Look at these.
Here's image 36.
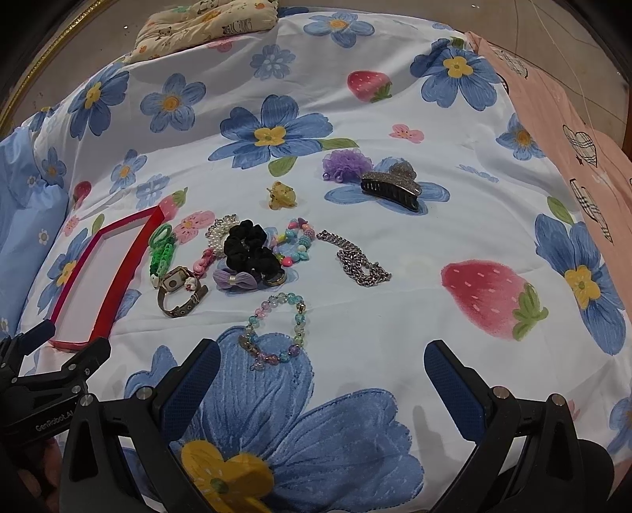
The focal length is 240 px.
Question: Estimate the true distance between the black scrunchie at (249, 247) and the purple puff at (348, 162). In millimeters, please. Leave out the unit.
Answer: 205

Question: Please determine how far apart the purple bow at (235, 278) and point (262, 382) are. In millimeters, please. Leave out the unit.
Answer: 105

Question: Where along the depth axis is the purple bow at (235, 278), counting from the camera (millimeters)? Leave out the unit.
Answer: 228

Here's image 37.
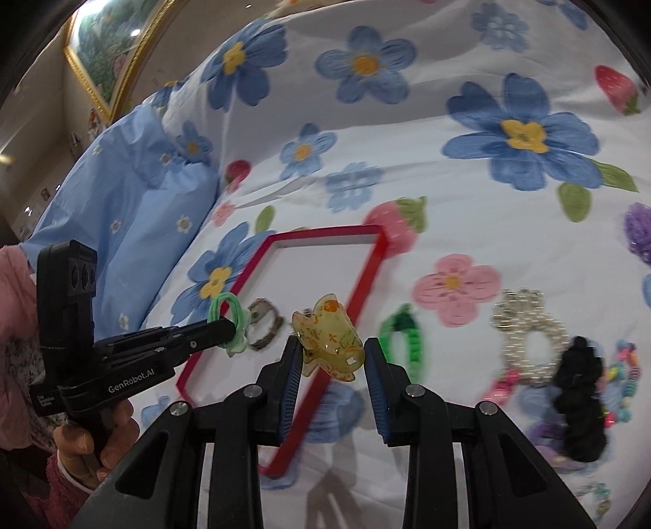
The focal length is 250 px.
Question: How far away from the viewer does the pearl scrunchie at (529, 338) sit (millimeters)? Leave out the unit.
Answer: 146

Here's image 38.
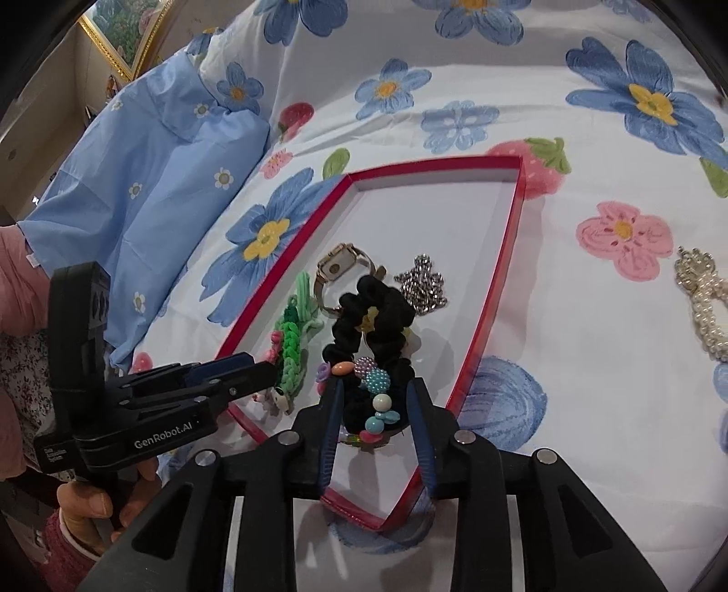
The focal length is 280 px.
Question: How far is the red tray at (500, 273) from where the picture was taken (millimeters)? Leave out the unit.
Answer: 151

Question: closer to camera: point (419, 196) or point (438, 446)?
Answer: point (438, 446)

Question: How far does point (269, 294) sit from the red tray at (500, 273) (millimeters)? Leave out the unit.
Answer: 213

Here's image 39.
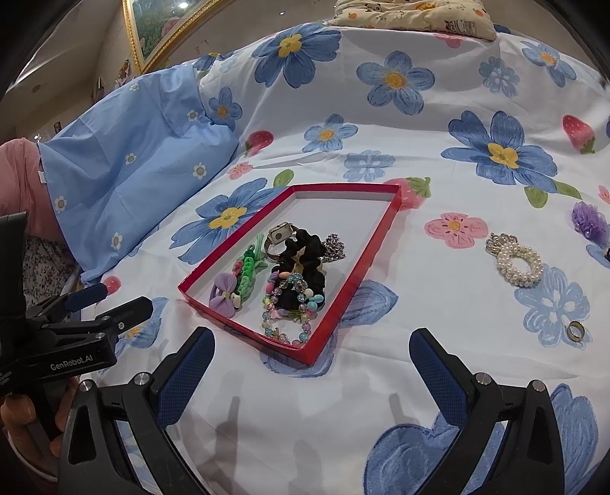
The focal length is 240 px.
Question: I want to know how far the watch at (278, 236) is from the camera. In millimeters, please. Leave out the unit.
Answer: 335

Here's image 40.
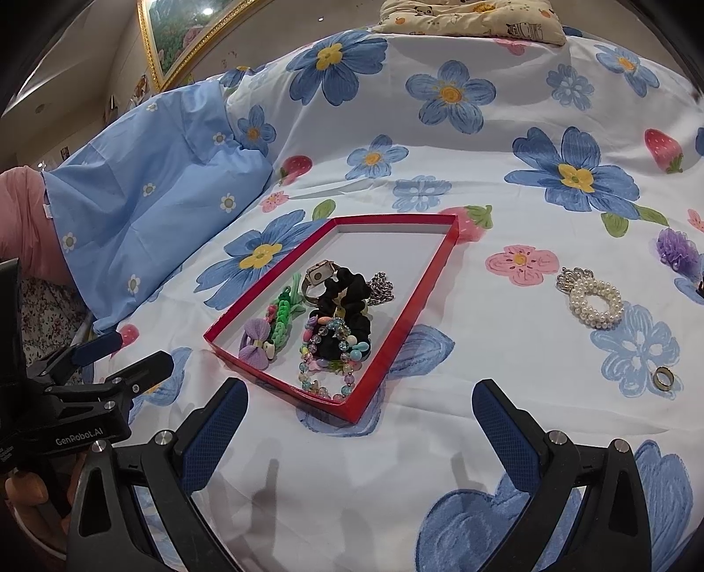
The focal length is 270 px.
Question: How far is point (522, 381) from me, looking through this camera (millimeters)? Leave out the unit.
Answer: 158

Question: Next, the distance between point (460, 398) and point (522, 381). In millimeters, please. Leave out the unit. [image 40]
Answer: 48

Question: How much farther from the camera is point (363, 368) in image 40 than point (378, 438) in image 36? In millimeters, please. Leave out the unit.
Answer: 79

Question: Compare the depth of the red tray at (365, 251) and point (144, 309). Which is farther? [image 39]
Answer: red tray at (365, 251)

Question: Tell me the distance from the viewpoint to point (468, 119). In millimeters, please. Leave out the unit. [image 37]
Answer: 308

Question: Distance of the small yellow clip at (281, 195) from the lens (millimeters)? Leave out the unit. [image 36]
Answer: 316

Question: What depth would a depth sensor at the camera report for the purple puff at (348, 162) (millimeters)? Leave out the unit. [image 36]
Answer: 346

